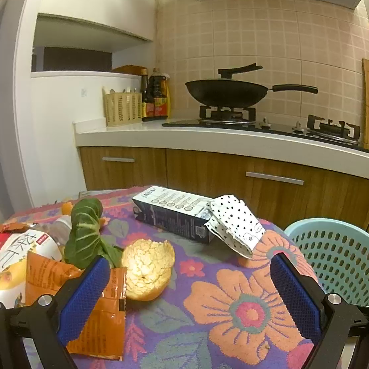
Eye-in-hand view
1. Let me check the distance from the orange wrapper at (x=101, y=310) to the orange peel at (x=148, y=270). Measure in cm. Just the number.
6.8
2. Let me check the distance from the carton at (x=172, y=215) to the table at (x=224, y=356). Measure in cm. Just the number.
18.8
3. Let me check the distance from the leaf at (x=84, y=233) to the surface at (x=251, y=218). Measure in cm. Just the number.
20.8
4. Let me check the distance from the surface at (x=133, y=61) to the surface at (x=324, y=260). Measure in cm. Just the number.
138.5
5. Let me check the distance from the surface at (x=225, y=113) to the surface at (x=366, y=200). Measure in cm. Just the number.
56.9
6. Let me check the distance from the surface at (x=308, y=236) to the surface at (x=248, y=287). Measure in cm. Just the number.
31.2
